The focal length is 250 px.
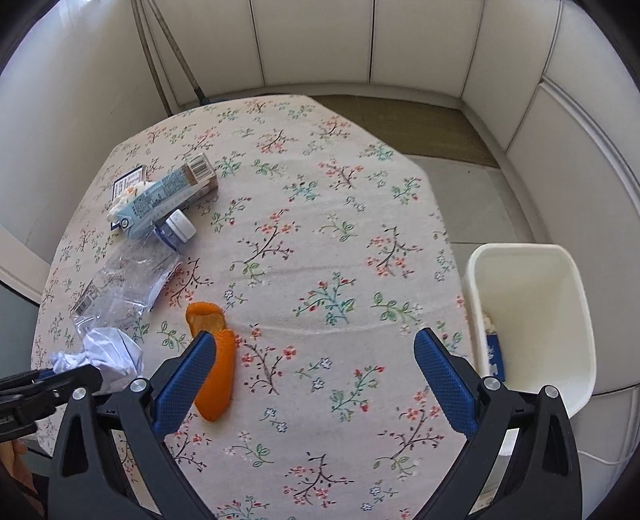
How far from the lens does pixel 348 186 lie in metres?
0.267

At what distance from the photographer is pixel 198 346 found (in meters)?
0.093

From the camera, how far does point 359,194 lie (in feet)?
0.854

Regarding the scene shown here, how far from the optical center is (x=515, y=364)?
0.317 metres

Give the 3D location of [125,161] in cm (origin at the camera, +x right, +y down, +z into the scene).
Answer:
(-36.1, -19.7, 33.4)

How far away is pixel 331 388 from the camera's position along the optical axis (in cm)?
17.9

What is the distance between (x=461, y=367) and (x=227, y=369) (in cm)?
16.0

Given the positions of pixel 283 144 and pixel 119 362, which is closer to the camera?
pixel 119 362

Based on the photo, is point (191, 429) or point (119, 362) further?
point (191, 429)

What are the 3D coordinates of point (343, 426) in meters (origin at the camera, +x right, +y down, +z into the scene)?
(0.022, 0.127, 0.164)

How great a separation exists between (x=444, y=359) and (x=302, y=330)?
13.5 centimetres

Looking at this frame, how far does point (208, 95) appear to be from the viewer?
778 mm

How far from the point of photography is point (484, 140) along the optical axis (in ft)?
2.312

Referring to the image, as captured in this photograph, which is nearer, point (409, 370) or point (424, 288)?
point (409, 370)

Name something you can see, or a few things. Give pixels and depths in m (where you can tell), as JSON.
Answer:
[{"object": "white bin", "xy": [532, 315]}, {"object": "floral tablecloth", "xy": [320, 224], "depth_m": 0.245}]

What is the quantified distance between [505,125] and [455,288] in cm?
74.5

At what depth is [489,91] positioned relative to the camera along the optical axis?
53.7 centimetres

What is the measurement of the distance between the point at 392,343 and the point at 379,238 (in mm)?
101
